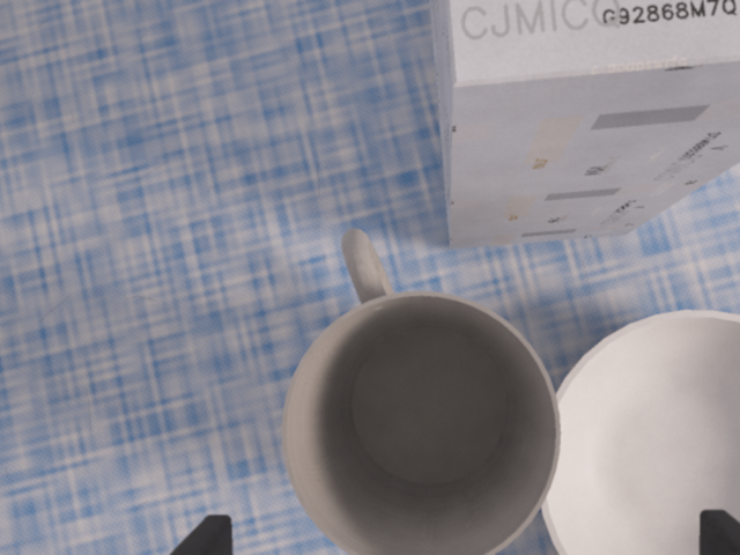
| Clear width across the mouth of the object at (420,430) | 3.5 inches |
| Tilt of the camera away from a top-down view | 9° |
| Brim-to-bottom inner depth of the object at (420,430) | 4.2 inches |
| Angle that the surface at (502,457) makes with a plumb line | 7° |
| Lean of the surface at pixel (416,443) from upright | 90° |
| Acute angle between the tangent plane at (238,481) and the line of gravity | 90° |
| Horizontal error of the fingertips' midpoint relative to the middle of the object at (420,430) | 0.6 inches |
